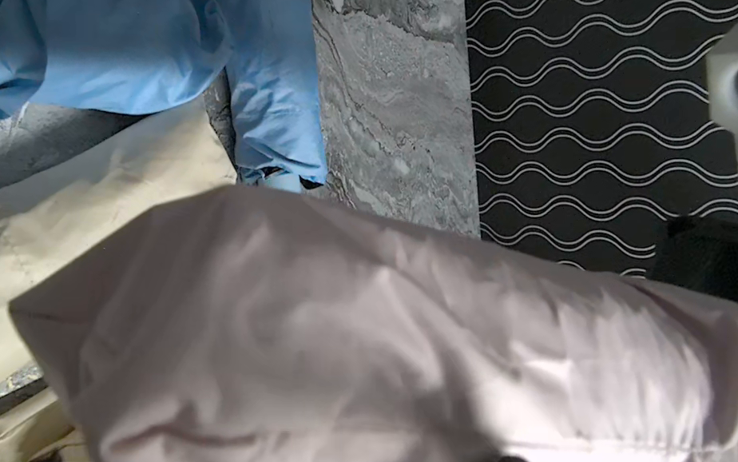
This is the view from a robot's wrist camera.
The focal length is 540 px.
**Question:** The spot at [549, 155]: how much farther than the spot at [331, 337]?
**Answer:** 26 inches

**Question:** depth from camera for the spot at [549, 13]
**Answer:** 28 inches

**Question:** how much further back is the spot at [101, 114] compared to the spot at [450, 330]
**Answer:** 7 inches

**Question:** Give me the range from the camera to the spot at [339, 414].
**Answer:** 4 inches

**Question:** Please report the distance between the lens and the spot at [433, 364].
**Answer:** 4 inches

